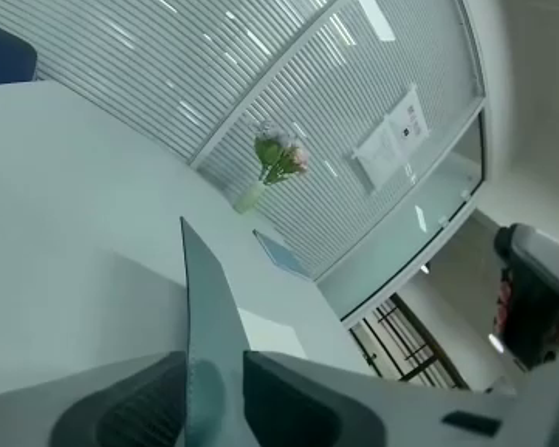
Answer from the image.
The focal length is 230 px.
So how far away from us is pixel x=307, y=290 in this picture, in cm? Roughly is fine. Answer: I'd say 68 centimetres.
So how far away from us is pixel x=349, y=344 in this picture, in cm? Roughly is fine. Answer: I'd say 59 centimetres.
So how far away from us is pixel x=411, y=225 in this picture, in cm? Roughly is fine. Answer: I'd say 173 centimetres.
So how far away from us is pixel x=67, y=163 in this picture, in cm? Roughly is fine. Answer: I'd say 23 centimetres.
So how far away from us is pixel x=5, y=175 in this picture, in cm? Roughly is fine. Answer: I'd say 13 centimetres.
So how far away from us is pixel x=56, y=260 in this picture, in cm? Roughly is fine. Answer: I'd say 13 centimetres.
